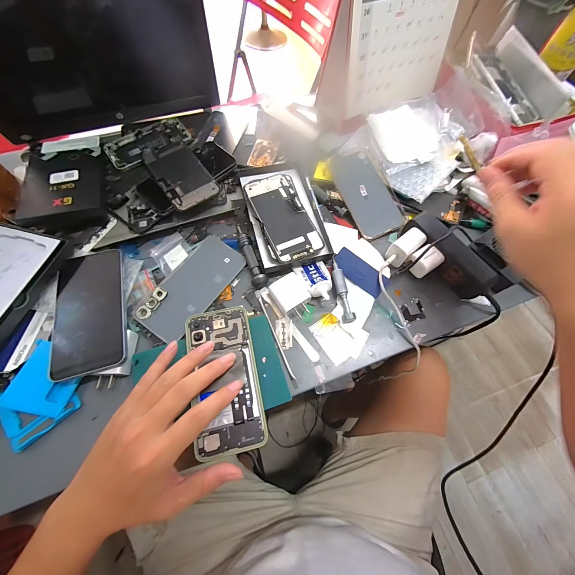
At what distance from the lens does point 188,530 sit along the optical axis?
1.335 feet

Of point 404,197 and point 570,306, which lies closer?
point 570,306

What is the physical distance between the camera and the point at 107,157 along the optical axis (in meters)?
0.401

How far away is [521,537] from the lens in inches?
30.81

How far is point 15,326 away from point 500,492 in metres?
1.319

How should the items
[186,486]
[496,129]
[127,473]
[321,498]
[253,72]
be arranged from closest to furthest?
1. [127,473]
2. [186,486]
3. [496,129]
4. [321,498]
5. [253,72]

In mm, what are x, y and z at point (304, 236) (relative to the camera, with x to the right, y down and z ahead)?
(24, -74, 364)

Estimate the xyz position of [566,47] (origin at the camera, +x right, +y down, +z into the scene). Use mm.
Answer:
(458, -393, 416)

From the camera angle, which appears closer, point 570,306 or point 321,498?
point 570,306

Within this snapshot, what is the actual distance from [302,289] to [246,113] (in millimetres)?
360

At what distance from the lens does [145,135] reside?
426 mm

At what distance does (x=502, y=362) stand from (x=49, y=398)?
4.451ft

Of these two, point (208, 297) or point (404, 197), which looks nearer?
point (208, 297)

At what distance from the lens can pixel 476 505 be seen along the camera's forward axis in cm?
84.6

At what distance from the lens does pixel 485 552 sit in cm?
78.7

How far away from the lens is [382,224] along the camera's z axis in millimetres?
394

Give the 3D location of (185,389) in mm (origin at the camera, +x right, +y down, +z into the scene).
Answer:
(-98, 98, 243)

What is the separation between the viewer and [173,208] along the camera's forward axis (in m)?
0.366

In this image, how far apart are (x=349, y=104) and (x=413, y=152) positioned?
144 mm

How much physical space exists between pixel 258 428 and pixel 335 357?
0.123 m

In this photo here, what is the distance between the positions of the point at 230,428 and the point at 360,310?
0.705 feet

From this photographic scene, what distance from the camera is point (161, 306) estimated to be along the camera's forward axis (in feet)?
1.089

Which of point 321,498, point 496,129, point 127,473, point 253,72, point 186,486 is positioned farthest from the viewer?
point 253,72
